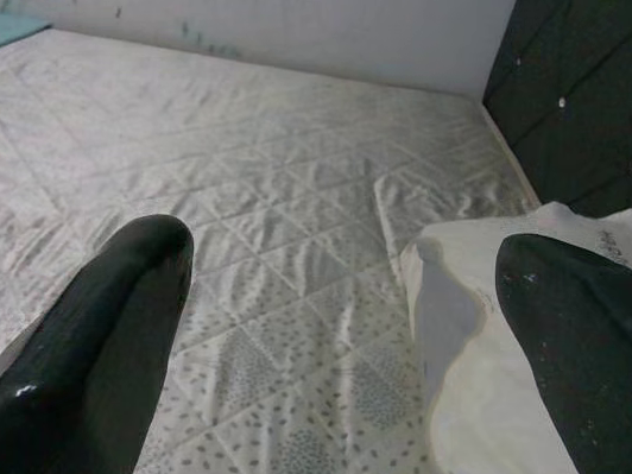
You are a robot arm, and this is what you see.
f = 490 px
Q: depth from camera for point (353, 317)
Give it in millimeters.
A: 611 millimeters
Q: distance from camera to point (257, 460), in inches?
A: 17.7 inches
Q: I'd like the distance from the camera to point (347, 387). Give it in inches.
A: 20.8 inches
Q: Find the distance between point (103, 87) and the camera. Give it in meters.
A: 1.028 meters
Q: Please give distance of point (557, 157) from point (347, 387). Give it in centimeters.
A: 61.6 centimeters
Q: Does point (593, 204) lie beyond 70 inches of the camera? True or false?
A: False
